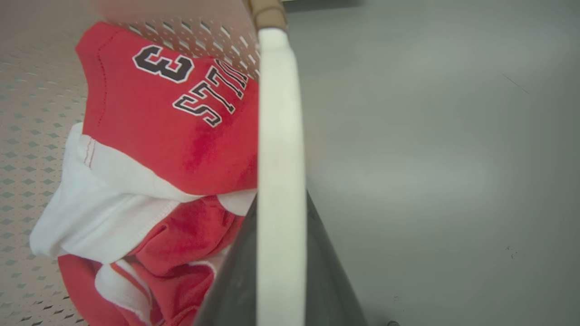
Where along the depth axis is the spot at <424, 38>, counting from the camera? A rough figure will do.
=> 24 cm, roughly.
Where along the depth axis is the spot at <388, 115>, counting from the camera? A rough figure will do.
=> 23 cm, roughly.
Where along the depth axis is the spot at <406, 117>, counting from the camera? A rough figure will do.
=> 23 cm, roughly.
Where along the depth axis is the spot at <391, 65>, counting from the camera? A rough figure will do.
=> 24 cm, roughly.
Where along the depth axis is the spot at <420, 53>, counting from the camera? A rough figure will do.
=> 24 cm, roughly.
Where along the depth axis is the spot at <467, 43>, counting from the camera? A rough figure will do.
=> 24 cm, roughly.
